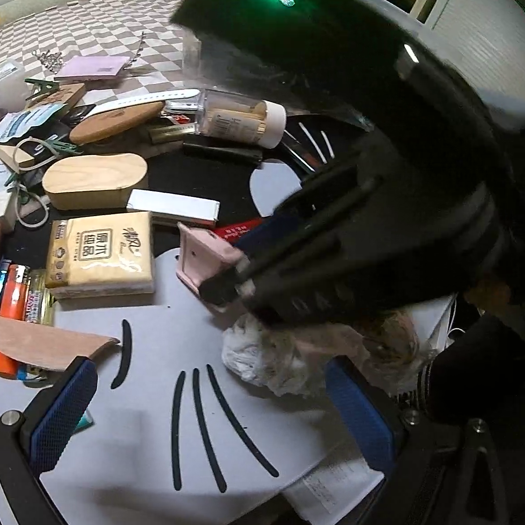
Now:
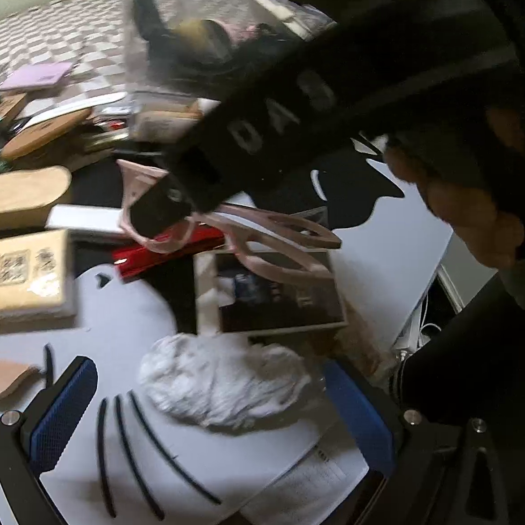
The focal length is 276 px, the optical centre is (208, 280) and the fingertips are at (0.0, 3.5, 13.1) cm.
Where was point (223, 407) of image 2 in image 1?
[299, 378]
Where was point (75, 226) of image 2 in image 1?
[156, 210]
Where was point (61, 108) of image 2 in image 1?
[126, 99]
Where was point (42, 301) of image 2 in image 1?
[128, 276]
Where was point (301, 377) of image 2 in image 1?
[363, 353]
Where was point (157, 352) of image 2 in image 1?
[242, 325]
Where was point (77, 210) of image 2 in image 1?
[156, 195]
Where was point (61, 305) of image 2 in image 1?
[148, 281]
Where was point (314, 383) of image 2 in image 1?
[364, 364]
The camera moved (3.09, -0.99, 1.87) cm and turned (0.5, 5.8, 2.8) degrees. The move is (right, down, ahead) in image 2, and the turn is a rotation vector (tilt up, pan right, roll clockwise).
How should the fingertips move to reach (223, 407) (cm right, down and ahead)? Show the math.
Same point in image 1: (299, 378)
Lens distortion: too large to triangulate
Depth ≈ 12.4 cm
Right of the camera ≈ 0.7 cm
Down from the camera ≈ 6.2 cm
Offset = (right, down, depth) - fingertips = (0.7, 6.2, 12.4) - (0.0, 3.5, 13.1) = (0.7, 2.7, -0.7) cm
If I closed now, would that point be between the fingertips? no
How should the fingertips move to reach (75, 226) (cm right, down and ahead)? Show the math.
Same point in image 1: (156, 210)
Lens distortion: too large to triangulate
Depth ≈ 16.7 cm
Right of the camera ≈ -8.9 cm
Down from the camera ≈ -3.6 cm
Offset = (right, down, depth) - fingertips = (-8.9, -3.6, 16.7) - (0.0, 3.5, 13.1) = (-8.9, -7.1, 3.6) cm
If I closed now, would that point be between the fingertips? no
